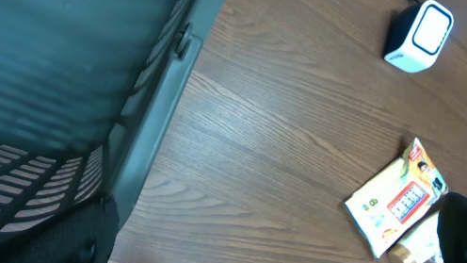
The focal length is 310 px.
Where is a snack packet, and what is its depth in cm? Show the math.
Location: (389, 204)
Endpoints: (359, 230), (433, 166)
Span in pixels = sqrt((433 - 359)**2 + (230 - 166)**2) = 98 px
True span ~ 18.8 cm
Depth = focal length * true span / span in pixels = 310 * 18.8 / 98 = 59.5 cm
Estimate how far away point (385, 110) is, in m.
0.62
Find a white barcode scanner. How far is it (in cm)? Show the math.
Location: (423, 24)
Endpoints: (400, 68), (434, 0)
Span in pixels = sqrt((434 - 400)**2 + (68 - 0)**2) = 76 px
True span ~ 14.1 cm
Depth = focal length * true span / span in pixels = 310 * 14.1 / 76 = 57.5 cm
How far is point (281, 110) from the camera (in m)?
0.53
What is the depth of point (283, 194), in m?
0.52
